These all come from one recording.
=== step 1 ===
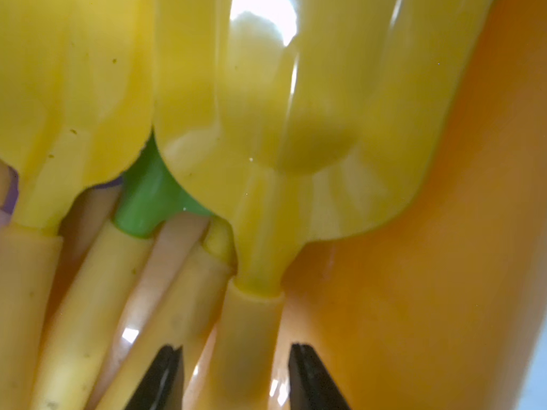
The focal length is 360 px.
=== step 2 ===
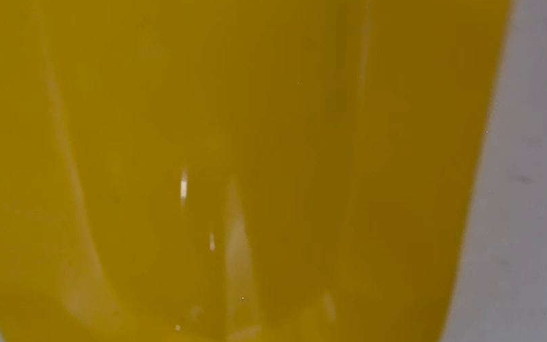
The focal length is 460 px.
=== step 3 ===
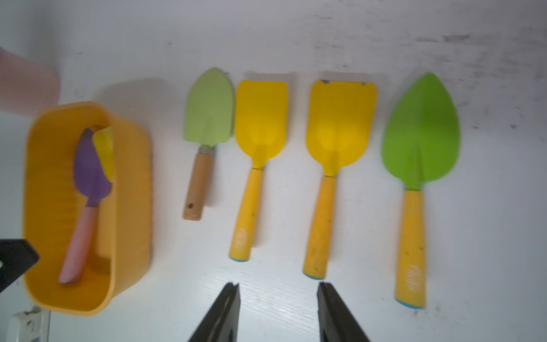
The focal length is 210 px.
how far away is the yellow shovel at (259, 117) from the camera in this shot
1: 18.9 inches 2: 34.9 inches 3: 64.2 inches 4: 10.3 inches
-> 4
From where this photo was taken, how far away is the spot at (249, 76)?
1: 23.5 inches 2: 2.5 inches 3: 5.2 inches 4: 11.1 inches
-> 4
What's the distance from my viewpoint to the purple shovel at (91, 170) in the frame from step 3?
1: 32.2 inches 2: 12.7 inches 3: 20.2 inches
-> 2
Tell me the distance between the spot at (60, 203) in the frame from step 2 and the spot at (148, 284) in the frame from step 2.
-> 0.7 inches
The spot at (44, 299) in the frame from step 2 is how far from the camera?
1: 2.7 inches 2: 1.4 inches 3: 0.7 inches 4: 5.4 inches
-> 1
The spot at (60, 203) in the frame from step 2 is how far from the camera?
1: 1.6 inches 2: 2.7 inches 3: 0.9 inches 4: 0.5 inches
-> 2
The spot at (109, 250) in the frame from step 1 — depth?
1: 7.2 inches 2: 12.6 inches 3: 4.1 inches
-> 3
